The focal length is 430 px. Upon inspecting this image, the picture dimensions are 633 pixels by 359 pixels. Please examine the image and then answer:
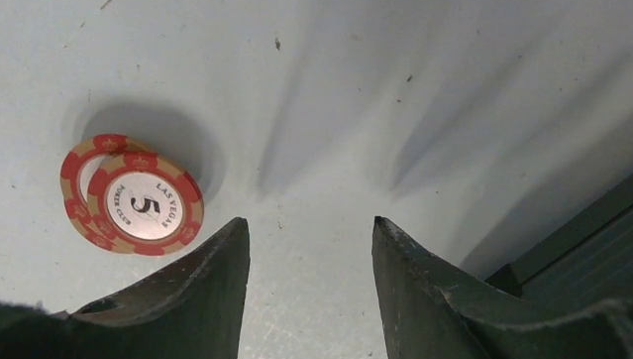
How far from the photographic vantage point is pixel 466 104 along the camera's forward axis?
14.2cm

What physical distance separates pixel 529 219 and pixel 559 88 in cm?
4.9

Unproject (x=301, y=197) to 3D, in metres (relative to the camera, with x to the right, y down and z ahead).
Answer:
(-0.006, 0.007, 0.158)

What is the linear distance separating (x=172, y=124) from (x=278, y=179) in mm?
42

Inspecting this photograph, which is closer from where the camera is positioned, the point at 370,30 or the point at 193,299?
the point at 193,299

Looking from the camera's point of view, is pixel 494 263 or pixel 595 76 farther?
pixel 494 263

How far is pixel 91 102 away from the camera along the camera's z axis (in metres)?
0.14

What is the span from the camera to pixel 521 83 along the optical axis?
0.14m

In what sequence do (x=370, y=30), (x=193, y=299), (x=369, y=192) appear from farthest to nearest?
1. (x=369, y=192)
2. (x=370, y=30)
3. (x=193, y=299)

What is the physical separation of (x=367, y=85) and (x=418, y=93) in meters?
0.02

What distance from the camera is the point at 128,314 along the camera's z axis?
6.6cm

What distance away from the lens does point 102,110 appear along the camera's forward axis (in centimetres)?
14.4

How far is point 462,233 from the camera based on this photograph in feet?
0.54

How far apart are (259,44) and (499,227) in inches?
4.35

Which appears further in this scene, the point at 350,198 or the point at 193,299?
the point at 350,198

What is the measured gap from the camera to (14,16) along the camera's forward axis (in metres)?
0.13

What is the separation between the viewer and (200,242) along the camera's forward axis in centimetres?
16.5

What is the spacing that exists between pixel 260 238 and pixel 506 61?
107 millimetres

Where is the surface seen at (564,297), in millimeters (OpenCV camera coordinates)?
(78, 37, 134)

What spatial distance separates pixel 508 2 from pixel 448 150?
0.05m

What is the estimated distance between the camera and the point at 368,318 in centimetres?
18.2

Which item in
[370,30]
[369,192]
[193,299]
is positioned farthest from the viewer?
[369,192]

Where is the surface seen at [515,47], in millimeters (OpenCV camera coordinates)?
(63, -42, 134)
